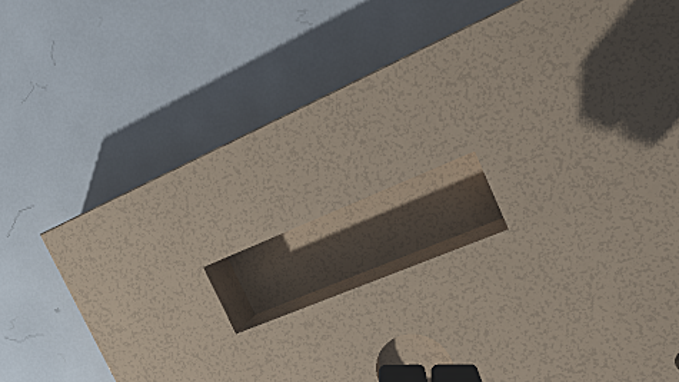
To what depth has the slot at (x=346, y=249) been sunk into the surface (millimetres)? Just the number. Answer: 14
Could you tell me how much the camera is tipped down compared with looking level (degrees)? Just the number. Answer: 72
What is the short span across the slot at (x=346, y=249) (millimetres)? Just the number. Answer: 20
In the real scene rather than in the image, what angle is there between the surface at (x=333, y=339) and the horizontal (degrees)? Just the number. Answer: 0
